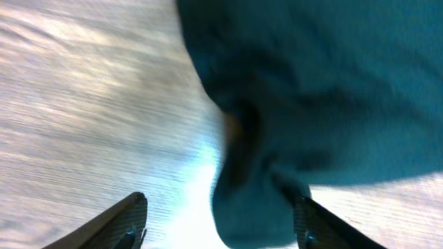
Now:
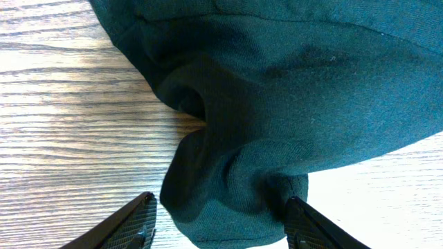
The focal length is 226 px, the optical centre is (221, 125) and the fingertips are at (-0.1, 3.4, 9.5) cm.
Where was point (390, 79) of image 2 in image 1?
[394, 125]
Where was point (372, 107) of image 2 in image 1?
[376, 142]
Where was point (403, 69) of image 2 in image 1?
[405, 120]
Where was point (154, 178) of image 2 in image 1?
[178, 158]
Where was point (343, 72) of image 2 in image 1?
[359, 111]
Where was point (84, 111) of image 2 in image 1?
[141, 89]
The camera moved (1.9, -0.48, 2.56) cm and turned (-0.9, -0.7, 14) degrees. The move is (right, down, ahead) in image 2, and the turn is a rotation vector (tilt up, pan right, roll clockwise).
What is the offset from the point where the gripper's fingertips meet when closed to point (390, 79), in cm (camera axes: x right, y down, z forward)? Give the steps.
Match in image 1: (394, 125)
Lens distortion: small
With the camera's turn undone = (394, 125) rotated by (0.9, 0.7, -14) degrees = (393, 79)
Parallax in x = 393 - 390 = 3 px, too small to triangulate
Depth by eye ~ 10.0 cm
Right of the camera ~ 7.6 cm
Down from the camera ~ -2.1 cm
From the fingertips = (right, down, depth) - fingertips = (7.6, -2.1, 10.0) - (-0.1, 3.4, 9.5) = (7.7, -5.5, 0.5) cm
Would closing now pinch that exact spot? no
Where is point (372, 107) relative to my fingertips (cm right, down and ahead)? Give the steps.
Match in image 1: (376, 142)
Lens distortion: small
With the camera's turn undone = (376, 142) rotated by (0.9, 0.7, -14) degrees = (379, 100)
Parallax in x = 379 - 372 = 7 px, too small to triangulate
Depth by eye ~ 9.9 cm
Right of the camera = (x - centre x) * depth / focal length = (372 - 221) * 9.9 / 226 = 6.6 cm
Down from the camera = (y - centre y) * depth / focal length = (107 - 125) * 9.9 / 226 = -0.8 cm
From the fingertips = (right, down, depth) - fingertips = (6.6, -0.8, 9.9) - (-0.1, 3.4, 9.5) = (6.7, -4.2, 0.4) cm
Would closing now pinch that exact spot? no
